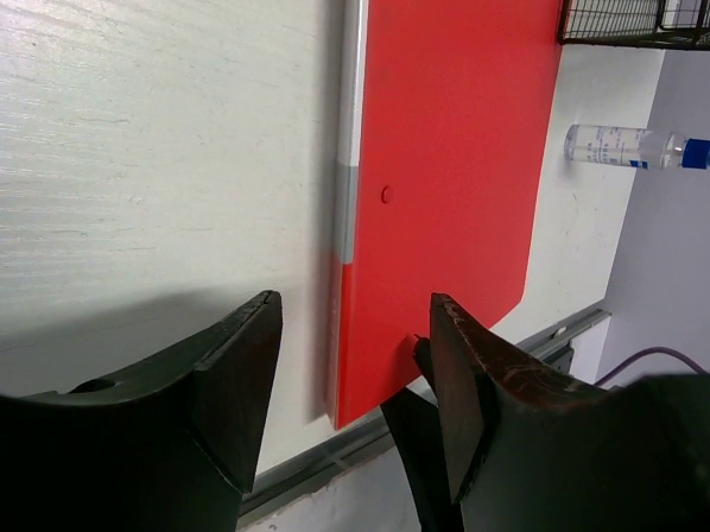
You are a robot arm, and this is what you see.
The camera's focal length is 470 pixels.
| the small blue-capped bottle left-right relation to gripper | right |
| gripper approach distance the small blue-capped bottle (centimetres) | 22.0 |
